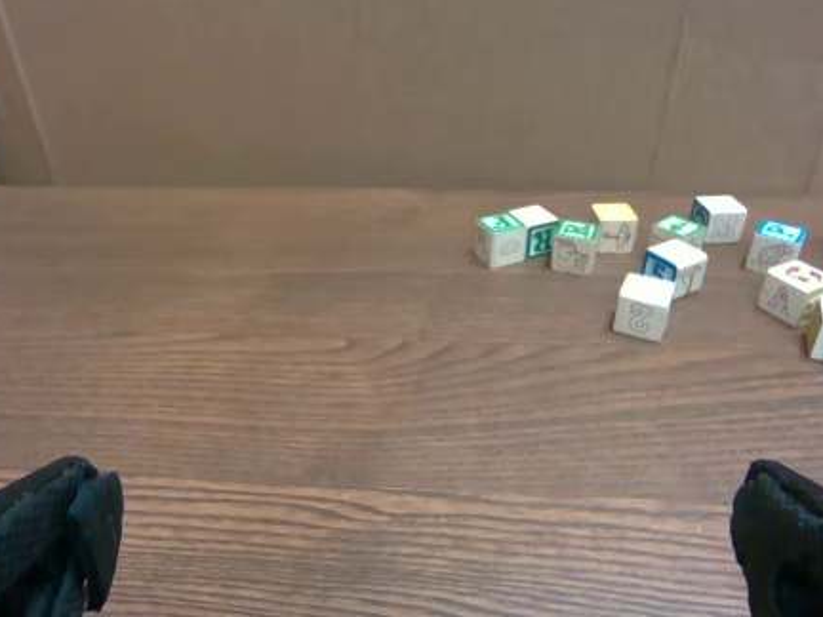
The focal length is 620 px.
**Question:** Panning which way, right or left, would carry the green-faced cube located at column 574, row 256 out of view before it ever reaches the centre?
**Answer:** left

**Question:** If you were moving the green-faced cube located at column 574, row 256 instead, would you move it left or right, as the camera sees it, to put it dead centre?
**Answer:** left

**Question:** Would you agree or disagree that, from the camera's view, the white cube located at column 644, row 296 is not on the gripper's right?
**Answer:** disagree

